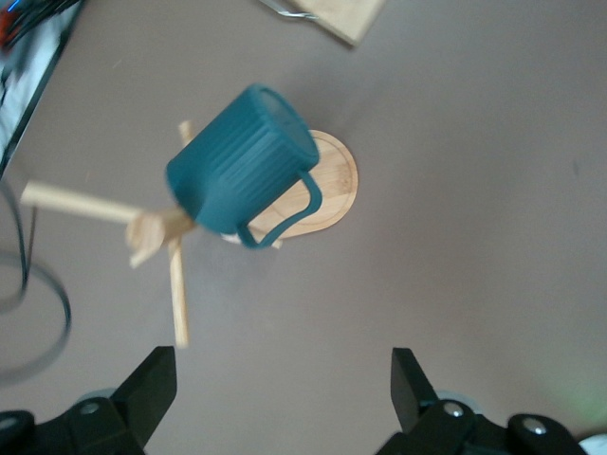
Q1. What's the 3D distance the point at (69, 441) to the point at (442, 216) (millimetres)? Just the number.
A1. 510

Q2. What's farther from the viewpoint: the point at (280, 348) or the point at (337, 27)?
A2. point at (280, 348)

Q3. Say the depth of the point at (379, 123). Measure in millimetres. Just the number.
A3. 506

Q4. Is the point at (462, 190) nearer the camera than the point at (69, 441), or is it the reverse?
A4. point at (69, 441)

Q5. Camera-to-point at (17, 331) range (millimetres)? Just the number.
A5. 529

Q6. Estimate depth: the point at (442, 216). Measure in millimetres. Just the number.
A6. 527

